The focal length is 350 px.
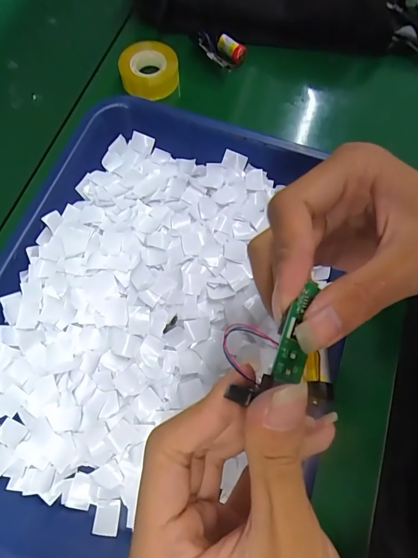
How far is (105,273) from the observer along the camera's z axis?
254 millimetres

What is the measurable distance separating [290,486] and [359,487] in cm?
16.5

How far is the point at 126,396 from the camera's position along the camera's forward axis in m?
0.24

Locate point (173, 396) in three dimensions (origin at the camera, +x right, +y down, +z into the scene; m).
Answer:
(-0.025, 0.082, 0.243)

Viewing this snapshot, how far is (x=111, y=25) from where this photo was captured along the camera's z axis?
389mm

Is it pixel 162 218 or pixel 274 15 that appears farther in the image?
pixel 274 15

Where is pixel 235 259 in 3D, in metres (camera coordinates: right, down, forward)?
(0.020, -0.015, 0.263)

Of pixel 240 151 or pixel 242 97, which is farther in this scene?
pixel 242 97

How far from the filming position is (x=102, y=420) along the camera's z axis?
9.45 inches

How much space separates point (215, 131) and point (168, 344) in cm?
18.4

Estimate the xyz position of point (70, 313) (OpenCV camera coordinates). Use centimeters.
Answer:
(-10.0, 2.5, 25.1)

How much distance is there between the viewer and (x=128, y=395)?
9.55 inches

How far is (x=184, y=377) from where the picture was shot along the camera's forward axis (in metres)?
0.24

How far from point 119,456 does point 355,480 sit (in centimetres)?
16.3

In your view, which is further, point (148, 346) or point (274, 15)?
point (274, 15)

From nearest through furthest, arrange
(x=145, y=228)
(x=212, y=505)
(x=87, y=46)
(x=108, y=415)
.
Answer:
(x=212, y=505)
(x=108, y=415)
(x=145, y=228)
(x=87, y=46)

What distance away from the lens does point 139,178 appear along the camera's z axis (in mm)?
297

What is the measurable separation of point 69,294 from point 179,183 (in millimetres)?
127

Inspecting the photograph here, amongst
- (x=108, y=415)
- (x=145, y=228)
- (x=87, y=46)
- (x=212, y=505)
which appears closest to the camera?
(x=212, y=505)

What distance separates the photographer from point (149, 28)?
1.243 ft

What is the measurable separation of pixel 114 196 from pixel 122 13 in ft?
0.78

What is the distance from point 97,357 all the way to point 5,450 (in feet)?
0.28

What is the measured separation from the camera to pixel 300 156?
11.41 inches
